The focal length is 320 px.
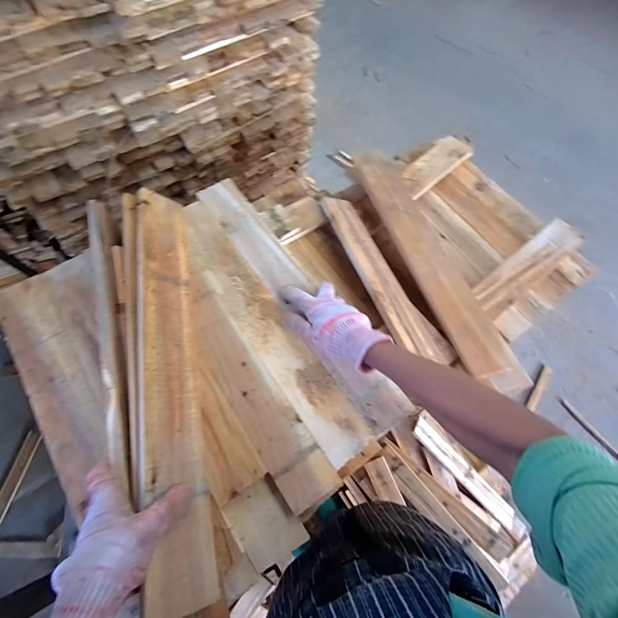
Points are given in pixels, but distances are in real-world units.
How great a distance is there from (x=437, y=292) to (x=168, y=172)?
3.146 ft

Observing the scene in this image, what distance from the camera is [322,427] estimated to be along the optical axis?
1.455ft

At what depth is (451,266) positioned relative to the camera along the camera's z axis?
0.626 metres

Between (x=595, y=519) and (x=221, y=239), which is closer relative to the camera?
(x=595, y=519)

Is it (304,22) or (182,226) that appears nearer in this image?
(182,226)

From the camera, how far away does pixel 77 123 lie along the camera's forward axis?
0.787 m

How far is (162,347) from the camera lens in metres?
0.408

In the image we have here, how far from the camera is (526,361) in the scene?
2301mm

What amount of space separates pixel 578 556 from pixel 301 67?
1.266m

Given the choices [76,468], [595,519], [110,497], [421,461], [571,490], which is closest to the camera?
[595,519]

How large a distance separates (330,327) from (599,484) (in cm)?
29.4

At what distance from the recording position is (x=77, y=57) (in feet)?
2.283

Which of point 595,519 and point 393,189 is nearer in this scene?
point 595,519

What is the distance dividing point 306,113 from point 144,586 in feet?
4.315

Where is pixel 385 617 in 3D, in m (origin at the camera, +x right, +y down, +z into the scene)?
(0.063, 0.251, 0.262)

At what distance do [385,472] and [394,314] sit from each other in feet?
2.616

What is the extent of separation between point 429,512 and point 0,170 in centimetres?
157.8

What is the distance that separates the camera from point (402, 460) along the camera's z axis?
1113mm

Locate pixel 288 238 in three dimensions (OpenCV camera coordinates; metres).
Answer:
(-0.040, -0.139, 0.618)

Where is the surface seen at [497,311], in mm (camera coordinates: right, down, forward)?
(372, 4, 631)

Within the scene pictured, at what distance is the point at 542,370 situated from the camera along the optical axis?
2.257 meters

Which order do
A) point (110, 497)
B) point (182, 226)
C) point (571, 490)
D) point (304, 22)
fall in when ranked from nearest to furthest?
point (571, 490), point (110, 497), point (182, 226), point (304, 22)

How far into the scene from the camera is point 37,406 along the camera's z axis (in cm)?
42.1
